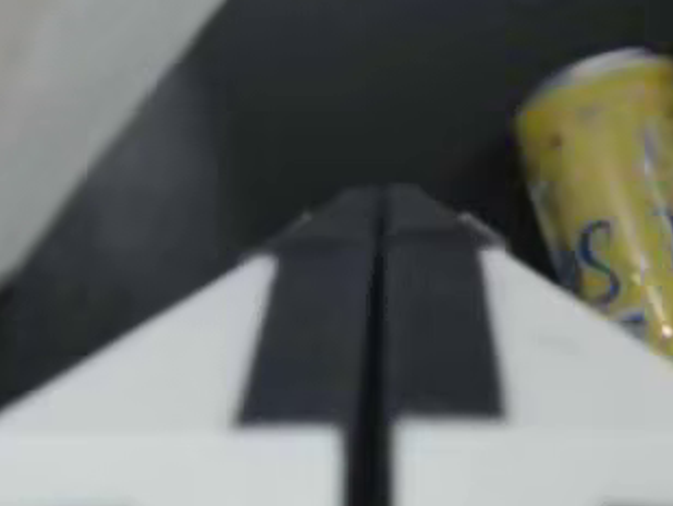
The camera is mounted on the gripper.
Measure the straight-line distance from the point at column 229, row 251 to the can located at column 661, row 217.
151 mm.
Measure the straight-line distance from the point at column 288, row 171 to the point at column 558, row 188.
98 mm.
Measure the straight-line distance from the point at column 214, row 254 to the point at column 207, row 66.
71 mm.
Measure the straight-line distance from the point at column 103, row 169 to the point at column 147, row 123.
24 mm.
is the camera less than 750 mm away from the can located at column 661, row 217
Yes.
